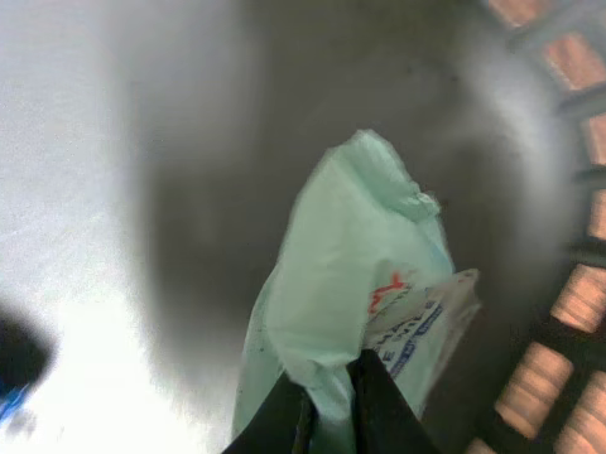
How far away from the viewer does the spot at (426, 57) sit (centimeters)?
Approximately 14.0 cm.
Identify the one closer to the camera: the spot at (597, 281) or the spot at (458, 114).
The spot at (597, 281).
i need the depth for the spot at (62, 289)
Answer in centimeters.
Approximately 12.1 cm.
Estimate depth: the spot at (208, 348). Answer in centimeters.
Approximately 13.0 cm.
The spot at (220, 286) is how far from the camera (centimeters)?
Approximately 13.0 cm.
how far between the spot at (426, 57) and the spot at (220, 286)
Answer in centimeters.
Approximately 10.4 cm.
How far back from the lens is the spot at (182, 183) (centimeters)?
Approximately 12.7 cm.
